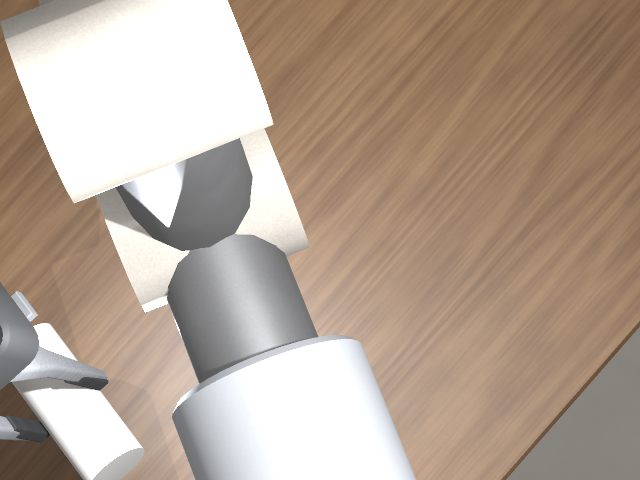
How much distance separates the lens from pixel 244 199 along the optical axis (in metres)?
0.836

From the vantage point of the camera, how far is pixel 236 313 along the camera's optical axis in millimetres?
843

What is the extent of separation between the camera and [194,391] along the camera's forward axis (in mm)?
834

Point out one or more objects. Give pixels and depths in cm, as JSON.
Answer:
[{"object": "cylinder", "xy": [81, 420], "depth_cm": 106.9}]

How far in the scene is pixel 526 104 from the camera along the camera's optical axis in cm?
121.4

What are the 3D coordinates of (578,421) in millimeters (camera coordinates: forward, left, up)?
(2035, -224, -158)

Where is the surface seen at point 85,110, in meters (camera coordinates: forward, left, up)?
(0.695, 0.069, 0.038)

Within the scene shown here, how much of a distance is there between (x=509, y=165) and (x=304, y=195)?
107mm

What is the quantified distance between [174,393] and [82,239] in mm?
93

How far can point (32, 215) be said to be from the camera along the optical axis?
120.9cm

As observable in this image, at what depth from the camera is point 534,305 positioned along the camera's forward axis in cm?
120.3

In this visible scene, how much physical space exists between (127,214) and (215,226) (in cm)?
3.7

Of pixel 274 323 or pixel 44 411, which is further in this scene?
pixel 44 411

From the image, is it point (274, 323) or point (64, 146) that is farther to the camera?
point (274, 323)

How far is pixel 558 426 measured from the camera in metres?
2.034

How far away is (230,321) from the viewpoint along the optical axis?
0.842 metres

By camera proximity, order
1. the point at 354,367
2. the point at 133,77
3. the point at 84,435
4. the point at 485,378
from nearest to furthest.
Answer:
1. the point at 133,77
2. the point at 354,367
3. the point at 84,435
4. the point at 485,378

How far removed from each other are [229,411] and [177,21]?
0.588 feet
